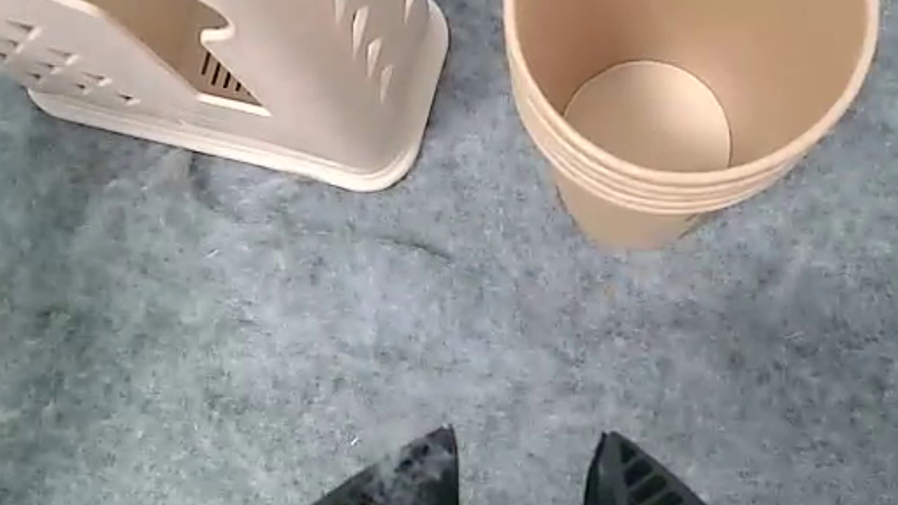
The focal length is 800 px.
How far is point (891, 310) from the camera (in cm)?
25.1
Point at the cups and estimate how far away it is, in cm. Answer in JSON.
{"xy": [693, 64], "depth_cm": 25.4}
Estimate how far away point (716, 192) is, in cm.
16.9
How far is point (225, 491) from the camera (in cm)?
26.2
